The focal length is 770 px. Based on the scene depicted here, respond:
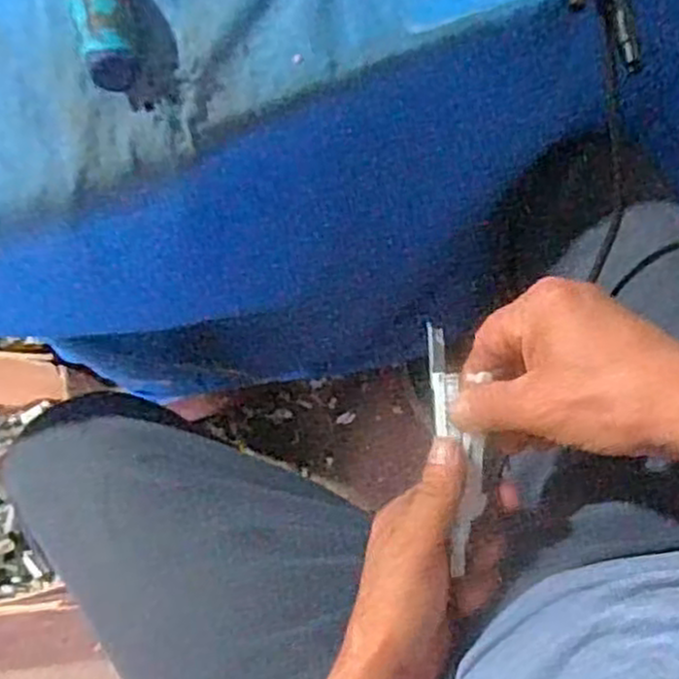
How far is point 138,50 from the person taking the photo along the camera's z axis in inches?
16.95

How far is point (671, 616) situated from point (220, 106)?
0.330 meters

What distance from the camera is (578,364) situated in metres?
0.312

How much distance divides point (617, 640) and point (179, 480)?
0.289 m

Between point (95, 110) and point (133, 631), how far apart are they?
285mm

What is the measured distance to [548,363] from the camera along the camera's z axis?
0.326 metres

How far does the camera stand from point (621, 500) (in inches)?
16.10

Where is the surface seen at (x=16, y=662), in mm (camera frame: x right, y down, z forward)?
(-425, 439, 1036)

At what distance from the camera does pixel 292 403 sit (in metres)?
1.016

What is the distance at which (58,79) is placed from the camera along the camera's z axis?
44.0 centimetres

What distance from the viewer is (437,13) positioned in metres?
0.420

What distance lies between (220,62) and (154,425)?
22.2 cm

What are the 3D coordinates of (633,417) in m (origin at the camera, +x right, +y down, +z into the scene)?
(0.122, 0.033, 0.300)

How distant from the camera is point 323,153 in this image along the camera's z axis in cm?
59.6

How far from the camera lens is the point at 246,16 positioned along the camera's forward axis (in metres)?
0.434

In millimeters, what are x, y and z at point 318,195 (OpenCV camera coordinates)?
(-12, -106, 618)
